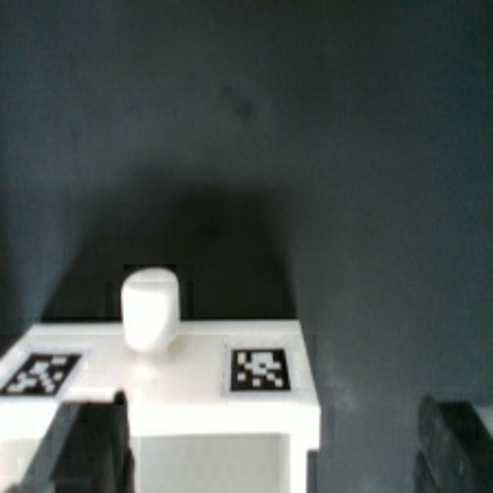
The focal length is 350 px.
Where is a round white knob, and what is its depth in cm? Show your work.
Location: (150, 296)
Edge pixels: (122, 310), (179, 310)
Size in the image = 179 - 122 = 57 px
True size ≈ 1.9 cm
Depth = focal length · true size / size in the image = 350 · 1.9 / 57 = 11.7 cm
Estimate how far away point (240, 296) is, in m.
0.15
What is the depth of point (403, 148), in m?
0.14
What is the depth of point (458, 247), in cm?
14.7
